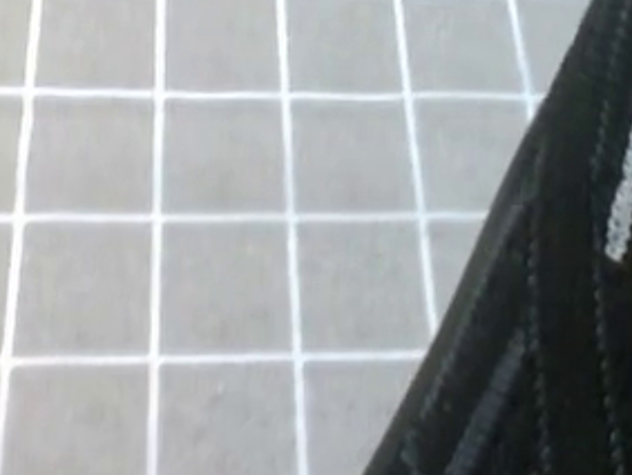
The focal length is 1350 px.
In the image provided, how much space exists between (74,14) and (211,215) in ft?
0.298

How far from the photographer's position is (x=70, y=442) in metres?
0.359

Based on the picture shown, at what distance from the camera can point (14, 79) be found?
16.94 inches

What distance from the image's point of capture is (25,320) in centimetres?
38.0

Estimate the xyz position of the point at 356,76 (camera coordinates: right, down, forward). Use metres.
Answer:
(0.013, -0.051, 0.435)

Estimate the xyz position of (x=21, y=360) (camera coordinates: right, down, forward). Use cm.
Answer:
(-8.0, 3.4, 37.3)

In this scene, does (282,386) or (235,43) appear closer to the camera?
(282,386)

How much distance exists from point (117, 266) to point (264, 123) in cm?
6.8

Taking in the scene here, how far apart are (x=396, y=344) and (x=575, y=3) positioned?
0.149 metres

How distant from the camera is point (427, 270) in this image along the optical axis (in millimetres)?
393

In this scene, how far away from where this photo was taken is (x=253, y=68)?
436mm

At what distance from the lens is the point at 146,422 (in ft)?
1.191

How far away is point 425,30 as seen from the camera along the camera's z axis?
447 mm

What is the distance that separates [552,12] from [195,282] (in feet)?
0.517

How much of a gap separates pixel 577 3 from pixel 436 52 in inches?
2.14

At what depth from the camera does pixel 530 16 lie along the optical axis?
1.484 feet

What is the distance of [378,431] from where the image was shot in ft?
1.193

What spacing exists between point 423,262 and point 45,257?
108mm

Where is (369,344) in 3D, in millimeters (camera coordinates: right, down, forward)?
(15, 30, 378)
